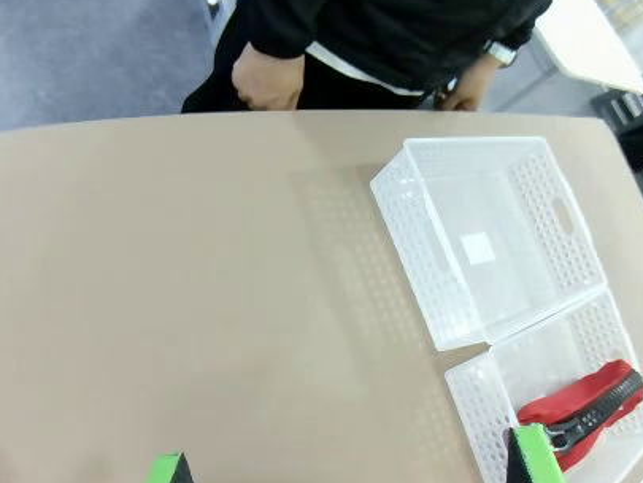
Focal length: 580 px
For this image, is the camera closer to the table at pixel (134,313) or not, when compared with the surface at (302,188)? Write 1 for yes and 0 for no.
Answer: 1
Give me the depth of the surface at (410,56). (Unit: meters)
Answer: approx. 0.736 m
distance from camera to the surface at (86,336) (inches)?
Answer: approx. 15.3 in
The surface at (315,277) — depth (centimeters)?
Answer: approx. 52.4 cm
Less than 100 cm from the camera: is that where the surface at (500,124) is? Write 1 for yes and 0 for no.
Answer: 1
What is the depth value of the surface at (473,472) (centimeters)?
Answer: approx. 53.9 cm
